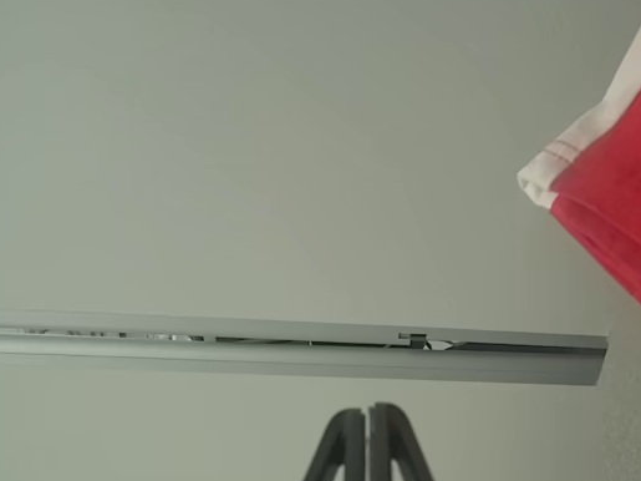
From where this photo was taken, how far away is the spot at pixel (112, 185)? [meters] Answer in a sentence. -> The spot at pixel (112, 185) is at a depth of 0.730 metres.
Give me the range from the camera to the spot at pixel (622, 116). [meters] Answer in a sentence. -> From the viewpoint of this photo, the spot at pixel (622, 116) is 0.202 metres away.
How far does the spot at pixel (325, 217) lie from the point of view of this shot? [meters] Answer in a sentence. -> From the viewpoint of this photo, the spot at pixel (325, 217) is 0.713 metres away.
